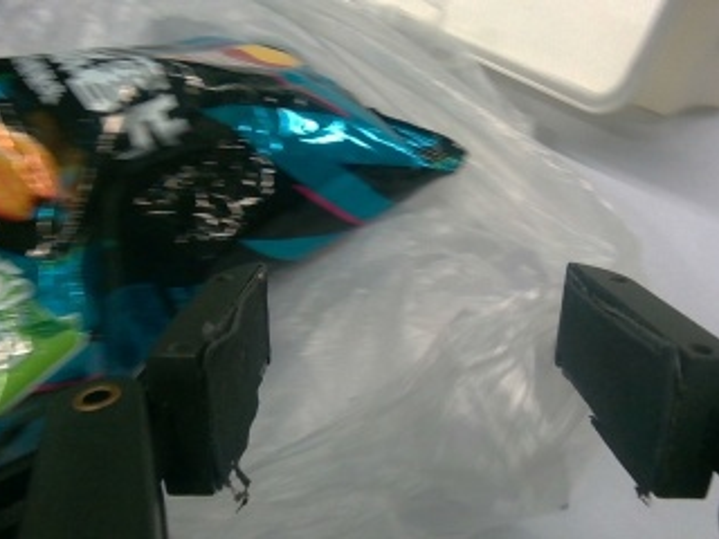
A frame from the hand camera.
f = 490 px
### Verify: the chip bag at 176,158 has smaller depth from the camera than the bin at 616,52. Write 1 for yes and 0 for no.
1

